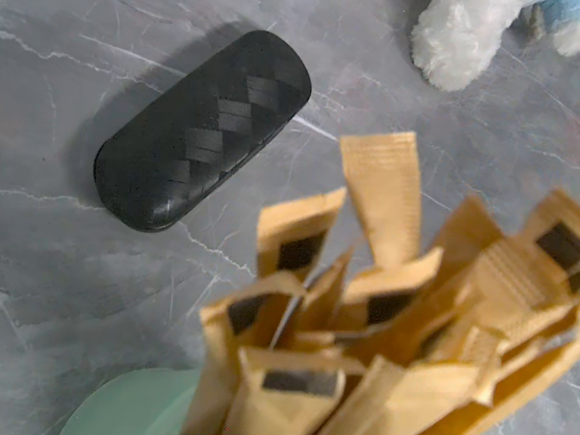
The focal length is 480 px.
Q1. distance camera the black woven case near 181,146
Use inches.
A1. 10.3 in

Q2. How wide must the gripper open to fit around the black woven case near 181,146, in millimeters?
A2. 57 mm

